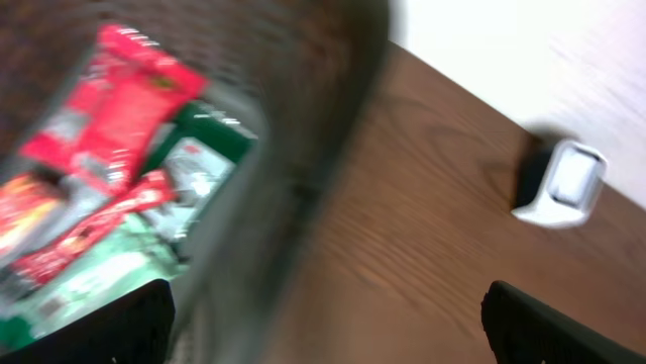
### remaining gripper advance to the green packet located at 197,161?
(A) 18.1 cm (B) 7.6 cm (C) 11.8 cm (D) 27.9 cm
D

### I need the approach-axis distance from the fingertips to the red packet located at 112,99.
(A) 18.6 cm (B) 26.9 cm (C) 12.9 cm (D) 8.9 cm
B

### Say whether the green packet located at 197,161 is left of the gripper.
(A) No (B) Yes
B

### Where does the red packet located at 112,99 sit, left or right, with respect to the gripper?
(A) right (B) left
B

